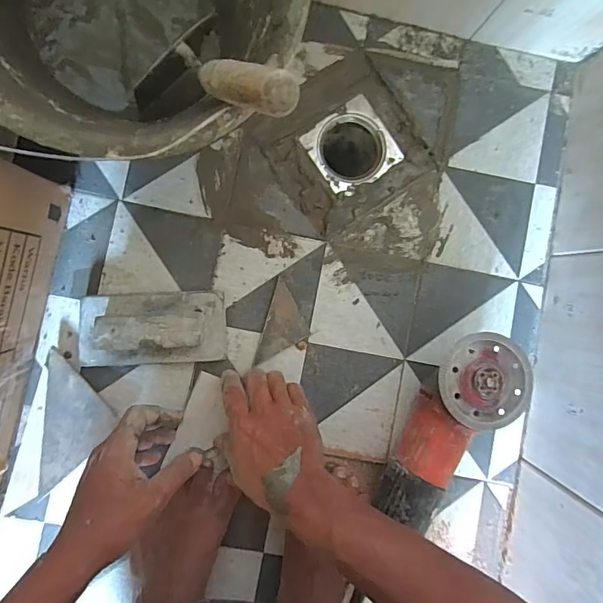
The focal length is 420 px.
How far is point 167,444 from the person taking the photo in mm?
491

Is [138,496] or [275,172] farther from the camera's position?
[275,172]

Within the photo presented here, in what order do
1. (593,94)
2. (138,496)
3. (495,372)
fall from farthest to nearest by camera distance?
1. (593,94)
2. (495,372)
3. (138,496)

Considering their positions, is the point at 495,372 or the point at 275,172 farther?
the point at 275,172

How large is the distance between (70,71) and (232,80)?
26.7cm

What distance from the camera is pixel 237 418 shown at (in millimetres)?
424

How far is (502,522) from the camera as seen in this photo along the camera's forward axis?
0.54 metres

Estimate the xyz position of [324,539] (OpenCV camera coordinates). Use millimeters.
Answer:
(19, 200, 377)

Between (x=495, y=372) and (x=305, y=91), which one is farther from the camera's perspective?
(x=305, y=91)

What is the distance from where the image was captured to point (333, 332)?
51.7 cm

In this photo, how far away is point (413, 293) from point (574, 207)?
0.22 m

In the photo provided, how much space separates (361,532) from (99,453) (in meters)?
0.25

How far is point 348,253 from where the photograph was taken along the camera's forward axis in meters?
0.51

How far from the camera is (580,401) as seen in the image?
1.502 ft

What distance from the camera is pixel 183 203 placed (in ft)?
1.61

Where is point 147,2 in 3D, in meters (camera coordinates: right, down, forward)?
(-0.176, -0.342, 0.449)

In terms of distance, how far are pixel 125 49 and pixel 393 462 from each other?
55.1cm

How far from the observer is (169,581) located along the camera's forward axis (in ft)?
1.50

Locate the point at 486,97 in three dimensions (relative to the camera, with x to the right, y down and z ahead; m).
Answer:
(0.238, -0.264, 0.524)

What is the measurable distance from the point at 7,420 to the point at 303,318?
335mm

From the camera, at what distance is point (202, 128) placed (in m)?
0.33

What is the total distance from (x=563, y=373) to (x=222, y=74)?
47.0cm

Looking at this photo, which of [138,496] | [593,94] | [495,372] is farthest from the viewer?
[593,94]
